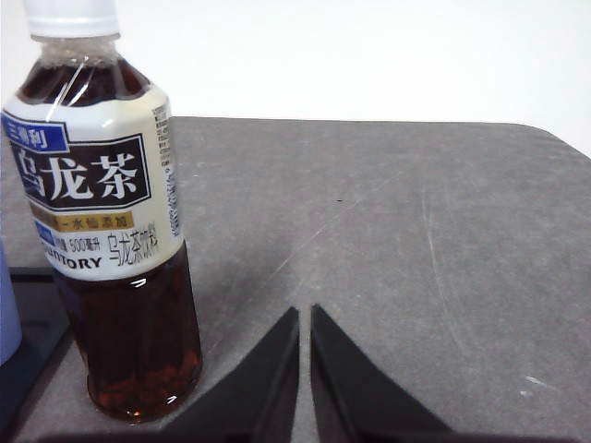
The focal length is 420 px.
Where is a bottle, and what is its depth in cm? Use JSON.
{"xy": [85, 124], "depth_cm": 14.8}
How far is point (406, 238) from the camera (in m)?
0.401
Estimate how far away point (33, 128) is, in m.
0.146
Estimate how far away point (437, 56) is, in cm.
65.5
